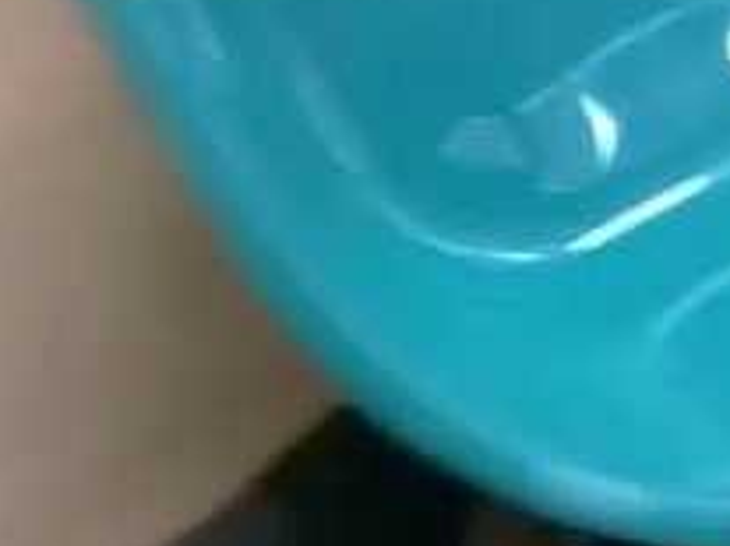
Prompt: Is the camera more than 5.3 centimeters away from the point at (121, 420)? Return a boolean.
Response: true

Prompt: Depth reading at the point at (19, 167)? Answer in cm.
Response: 9.1 centimeters

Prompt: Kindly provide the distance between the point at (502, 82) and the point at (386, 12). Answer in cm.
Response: 1.1 centimeters

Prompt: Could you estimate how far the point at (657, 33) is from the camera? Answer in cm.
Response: 9.3 centimeters

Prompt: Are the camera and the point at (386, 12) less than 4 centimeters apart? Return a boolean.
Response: false

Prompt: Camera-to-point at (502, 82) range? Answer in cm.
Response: 9.3 centimeters

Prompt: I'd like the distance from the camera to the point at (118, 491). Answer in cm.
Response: 9.3 centimeters

